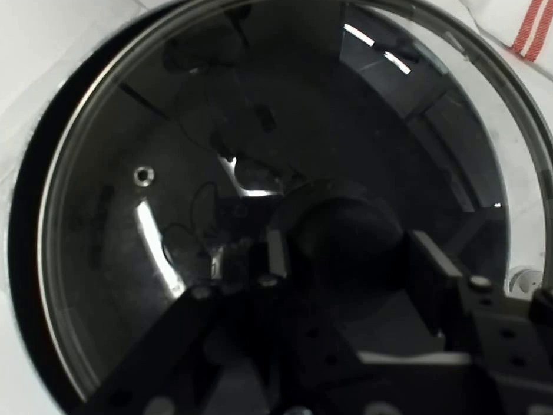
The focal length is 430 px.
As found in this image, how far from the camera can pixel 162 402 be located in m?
0.082

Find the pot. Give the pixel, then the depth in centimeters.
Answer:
[27,245], 18.8 centimeters

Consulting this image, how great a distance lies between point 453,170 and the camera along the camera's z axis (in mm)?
223

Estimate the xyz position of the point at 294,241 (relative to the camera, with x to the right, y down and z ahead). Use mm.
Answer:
(7, 13, 160)

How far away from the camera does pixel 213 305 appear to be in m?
0.113

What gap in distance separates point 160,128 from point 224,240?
61 mm

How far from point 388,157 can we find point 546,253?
0.318 ft

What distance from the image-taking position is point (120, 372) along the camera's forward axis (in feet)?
0.290

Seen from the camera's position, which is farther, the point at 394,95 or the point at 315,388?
the point at 394,95

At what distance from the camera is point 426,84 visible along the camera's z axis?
220 millimetres

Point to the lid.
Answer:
(169,127)

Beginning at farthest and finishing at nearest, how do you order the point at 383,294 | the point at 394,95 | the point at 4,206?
the point at 4,206 → the point at 394,95 → the point at 383,294

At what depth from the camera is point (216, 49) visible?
20.3cm

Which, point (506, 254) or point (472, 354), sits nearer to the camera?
point (472, 354)

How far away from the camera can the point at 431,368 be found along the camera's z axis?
96mm

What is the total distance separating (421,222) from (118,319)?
0.156m

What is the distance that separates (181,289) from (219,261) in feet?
0.073

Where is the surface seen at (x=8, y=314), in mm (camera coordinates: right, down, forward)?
(-177, 71, 280)

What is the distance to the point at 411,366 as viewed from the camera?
3.78 inches
